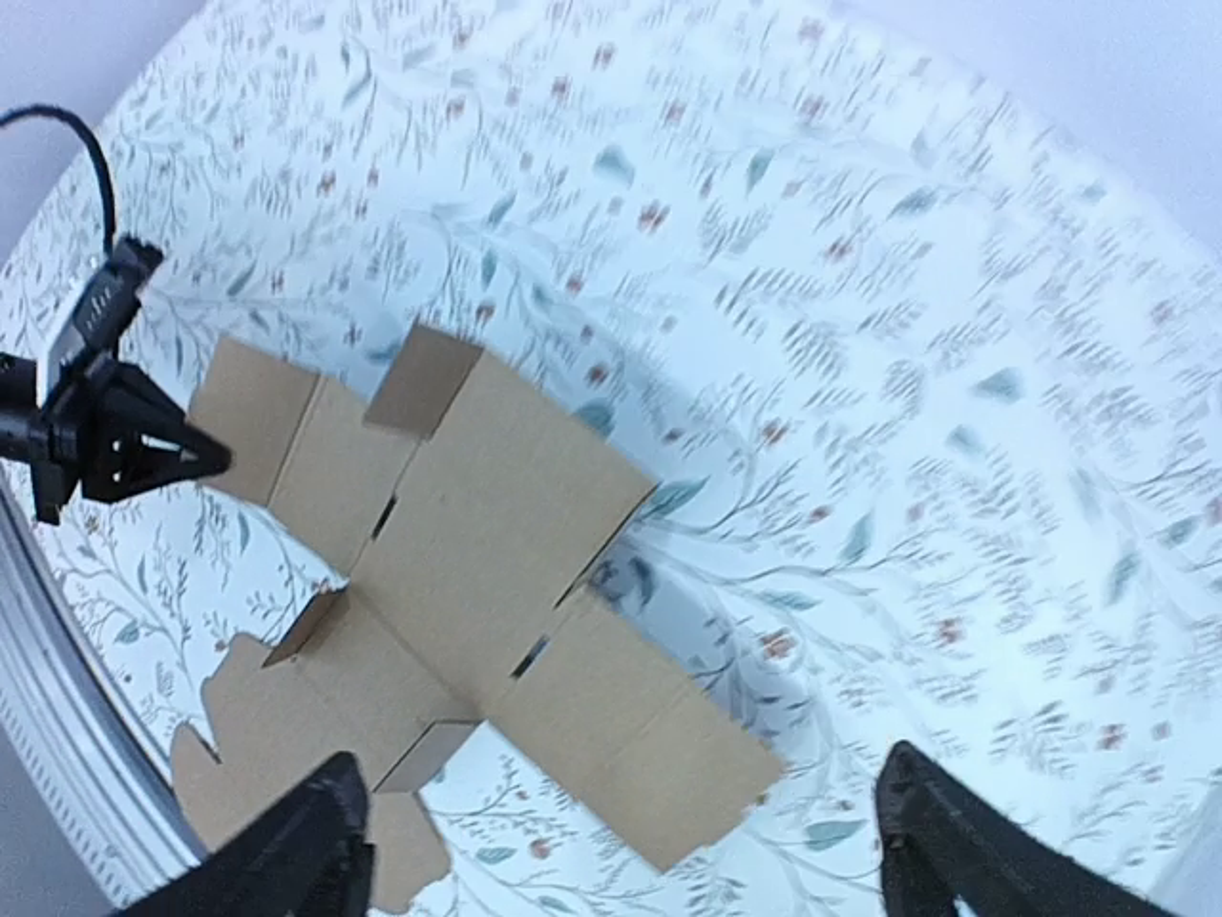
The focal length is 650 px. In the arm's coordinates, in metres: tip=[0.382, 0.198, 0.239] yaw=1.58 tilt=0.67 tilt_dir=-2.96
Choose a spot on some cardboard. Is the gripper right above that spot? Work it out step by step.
Cardboard: at (464, 505)
Where the gripper would land: (675, 668)
Offset right in the picture ≈ -0.097 m
Offset up in the picture ≈ 0.077 m
Picture right, in the arm's axes = (cos(yaw), sin(yaw)) = (cos(1.58), sin(1.58)) = (-0.009, 1.000)
Picture up, in the arm's axes = (-sin(yaw), cos(yaw)) = (-1.000, -0.009)
Move = offset right × picture right + offset up × picture up = -0.097 × (-0.009, 1.000) + 0.077 × (-1.000, -0.009) = (-0.076, -0.098) m
Goal = tip + move = (0.382, 0.198) + (-0.076, -0.098) = (0.306, 0.100) m
Distance to move = √((-0.076)² + (-0.098)²) = 0.124 m
Lined up (within 0.02 m)? 0.124 ≥ 0.02, so no
